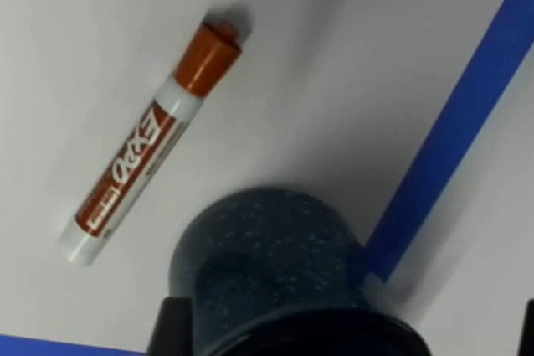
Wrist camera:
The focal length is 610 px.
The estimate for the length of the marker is thirteen centimetres.
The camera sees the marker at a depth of twenty-five centimetres.
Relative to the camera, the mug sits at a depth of twenty-four centimetres.
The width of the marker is two centimetres.
